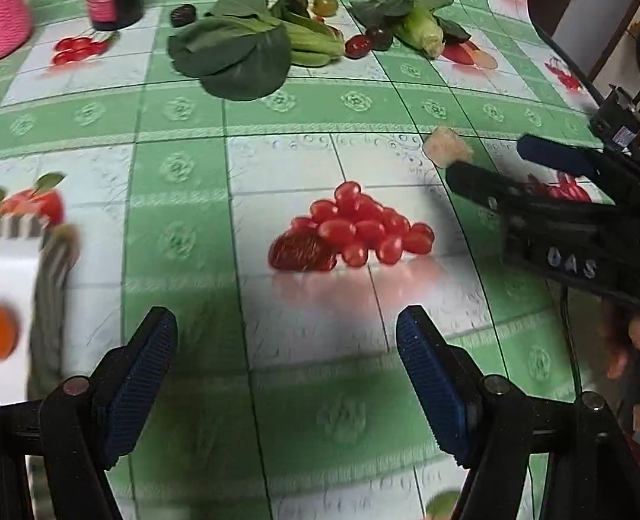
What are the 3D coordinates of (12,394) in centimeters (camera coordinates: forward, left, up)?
(12.0, 14.2, -7.1)

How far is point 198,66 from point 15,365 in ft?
0.76

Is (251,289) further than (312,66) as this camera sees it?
No

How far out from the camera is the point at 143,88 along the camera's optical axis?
0.22 meters

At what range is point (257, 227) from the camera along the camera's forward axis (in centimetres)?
19.0

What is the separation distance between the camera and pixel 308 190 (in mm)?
206

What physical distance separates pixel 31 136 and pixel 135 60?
105mm

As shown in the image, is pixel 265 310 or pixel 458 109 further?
pixel 458 109

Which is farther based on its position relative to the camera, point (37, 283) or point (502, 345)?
point (502, 345)

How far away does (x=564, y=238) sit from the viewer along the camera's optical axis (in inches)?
4.66

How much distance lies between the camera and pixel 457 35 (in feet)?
1.00

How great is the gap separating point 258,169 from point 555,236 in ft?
0.53

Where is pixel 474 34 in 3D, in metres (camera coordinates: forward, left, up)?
(0.360, -0.200, 0.269)

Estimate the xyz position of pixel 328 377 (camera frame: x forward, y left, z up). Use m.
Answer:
(0.164, -0.005, -0.055)

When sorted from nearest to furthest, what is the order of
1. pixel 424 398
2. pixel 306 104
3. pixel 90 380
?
pixel 90 380 < pixel 424 398 < pixel 306 104

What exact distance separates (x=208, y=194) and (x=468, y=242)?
6.17 inches

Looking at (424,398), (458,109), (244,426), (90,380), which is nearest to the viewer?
(90,380)

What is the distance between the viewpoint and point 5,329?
12.1 cm

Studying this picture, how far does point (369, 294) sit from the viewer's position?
0.608 feet

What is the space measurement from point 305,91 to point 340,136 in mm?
49

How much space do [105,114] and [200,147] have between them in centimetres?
7.9

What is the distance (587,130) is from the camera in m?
0.32

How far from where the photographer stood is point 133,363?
0.08m
